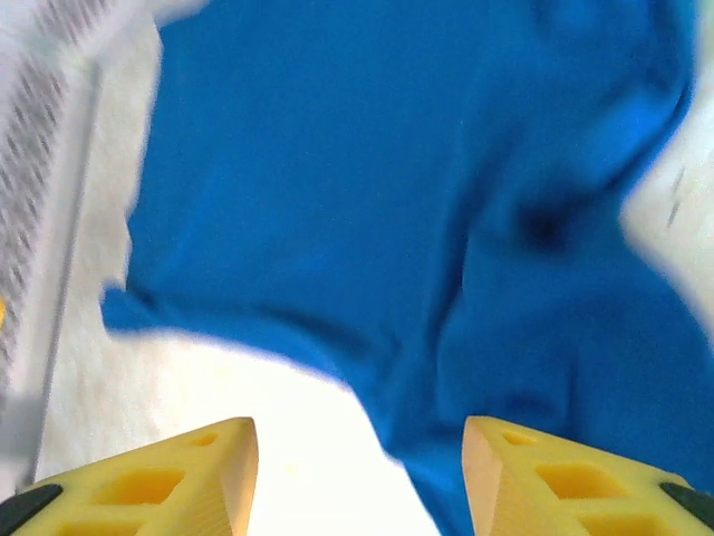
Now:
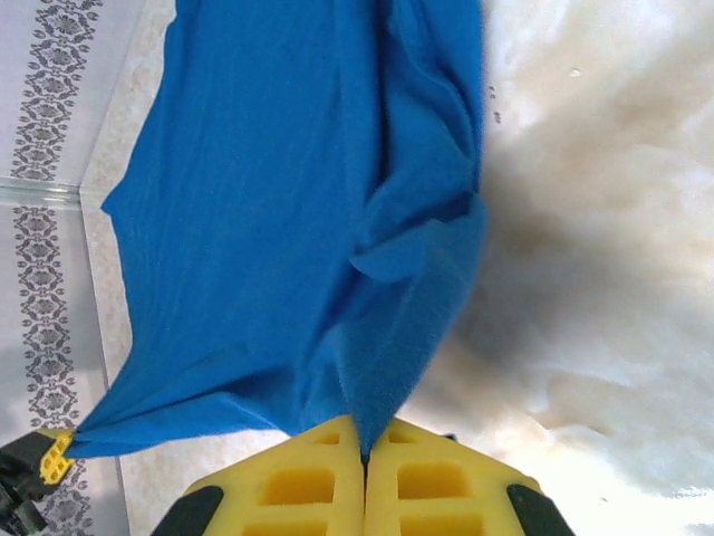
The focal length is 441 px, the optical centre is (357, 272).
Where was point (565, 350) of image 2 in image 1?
hidden
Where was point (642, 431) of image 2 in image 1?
out of view
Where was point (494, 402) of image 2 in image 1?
hidden
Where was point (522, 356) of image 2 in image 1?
hidden
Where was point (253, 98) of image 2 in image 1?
[365, 55]
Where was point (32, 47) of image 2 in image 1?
out of view
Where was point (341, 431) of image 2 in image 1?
on the gripper
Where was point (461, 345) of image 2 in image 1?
hidden
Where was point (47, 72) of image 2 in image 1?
out of view
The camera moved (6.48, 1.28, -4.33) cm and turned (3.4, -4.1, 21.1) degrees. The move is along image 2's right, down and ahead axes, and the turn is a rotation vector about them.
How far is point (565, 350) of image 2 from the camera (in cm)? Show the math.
Same point in image 1: hidden, so can't triangulate
Depth: about 20.2 cm
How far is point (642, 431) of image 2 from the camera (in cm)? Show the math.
Same point in image 1: out of view, so can't triangulate
Depth: about 18.0 cm
